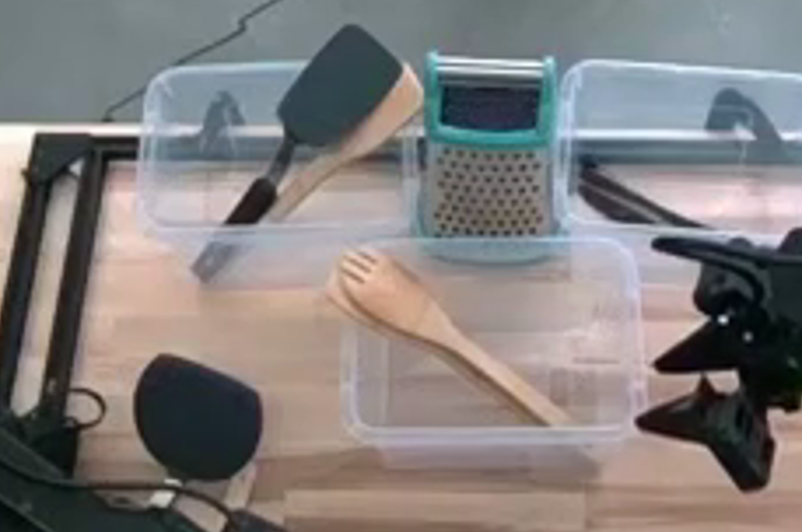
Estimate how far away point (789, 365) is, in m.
0.692
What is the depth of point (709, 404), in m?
0.675
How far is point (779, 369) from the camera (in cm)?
69.6
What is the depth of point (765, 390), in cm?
70.9
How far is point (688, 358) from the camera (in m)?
0.788
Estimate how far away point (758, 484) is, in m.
0.672
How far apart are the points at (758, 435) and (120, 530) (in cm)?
41.7
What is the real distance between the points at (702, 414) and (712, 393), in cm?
1.8
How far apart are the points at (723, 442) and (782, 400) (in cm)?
7.9
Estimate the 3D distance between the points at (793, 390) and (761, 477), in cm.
6.7
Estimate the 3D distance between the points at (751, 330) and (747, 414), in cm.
5.1
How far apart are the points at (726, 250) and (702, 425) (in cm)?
11.1
